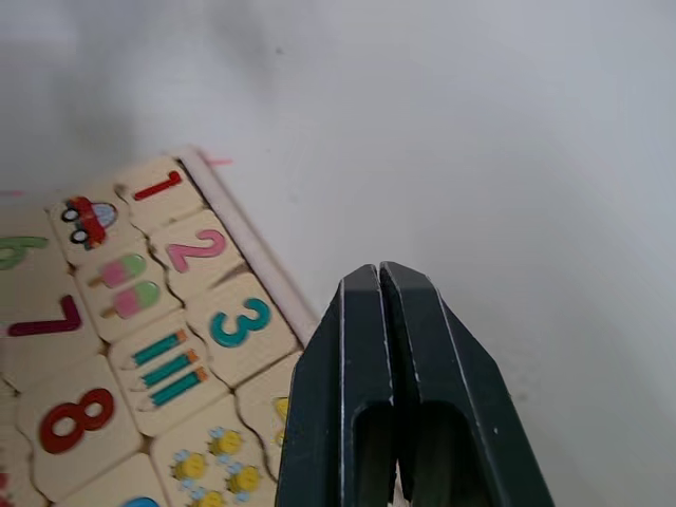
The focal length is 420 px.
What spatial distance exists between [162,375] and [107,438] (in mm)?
23

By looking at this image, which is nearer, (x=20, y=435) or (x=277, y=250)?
(x=20, y=435)

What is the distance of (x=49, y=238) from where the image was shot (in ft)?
0.521

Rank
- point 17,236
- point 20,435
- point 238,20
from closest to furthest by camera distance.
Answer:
point 20,435
point 17,236
point 238,20

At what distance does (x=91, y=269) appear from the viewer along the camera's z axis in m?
0.152

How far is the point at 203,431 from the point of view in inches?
4.94

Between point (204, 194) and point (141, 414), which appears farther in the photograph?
point (204, 194)

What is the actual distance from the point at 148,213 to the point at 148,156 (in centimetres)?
3.6

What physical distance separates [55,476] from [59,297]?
5.9 cm

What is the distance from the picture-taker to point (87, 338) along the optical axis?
0.138 meters

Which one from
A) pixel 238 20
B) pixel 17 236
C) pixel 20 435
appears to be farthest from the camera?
pixel 238 20

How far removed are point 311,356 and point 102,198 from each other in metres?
0.144

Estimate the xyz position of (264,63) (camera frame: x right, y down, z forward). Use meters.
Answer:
(-0.040, -0.106, 0.231)

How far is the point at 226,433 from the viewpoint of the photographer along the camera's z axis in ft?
0.412

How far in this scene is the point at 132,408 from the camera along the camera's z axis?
0.418ft

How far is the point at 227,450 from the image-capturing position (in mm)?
123

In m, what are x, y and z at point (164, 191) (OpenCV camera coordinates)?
(-0.073, -0.026, 0.175)

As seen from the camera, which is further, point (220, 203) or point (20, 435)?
point (220, 203)

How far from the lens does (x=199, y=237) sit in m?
0.164

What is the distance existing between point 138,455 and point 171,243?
0.075 m

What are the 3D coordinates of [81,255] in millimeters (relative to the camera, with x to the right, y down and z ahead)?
(-96, 1, 155)

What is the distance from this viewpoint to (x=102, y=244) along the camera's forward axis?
0.158m
